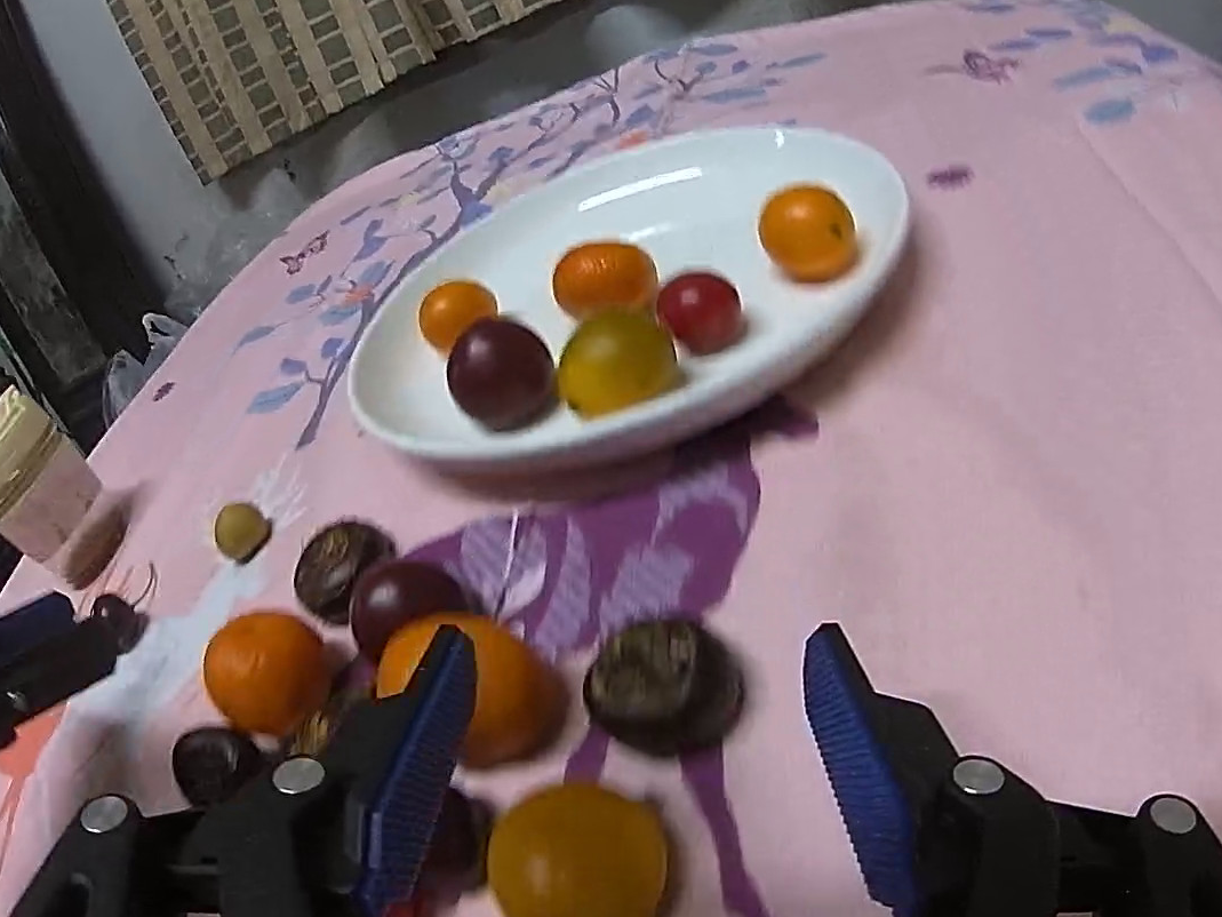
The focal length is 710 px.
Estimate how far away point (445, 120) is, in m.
1.118
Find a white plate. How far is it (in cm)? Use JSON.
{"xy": [692, 196], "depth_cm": 36.0}
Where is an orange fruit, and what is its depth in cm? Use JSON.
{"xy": [806, 226], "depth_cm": 25.0}
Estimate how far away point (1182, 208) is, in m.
0.213
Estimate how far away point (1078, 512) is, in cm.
15.8
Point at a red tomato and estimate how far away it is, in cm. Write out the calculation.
Location: (697, 303)
Opposite edges: (675, 277), (730, 343)
Apparent span = √((730 - 675)² + (343 - 277)²) = 86 px
Actual span ≈ 3.1 cm
Depth = focal length × actual span / apparent span = 710 × 3.1 / 86 = 25.6 cm
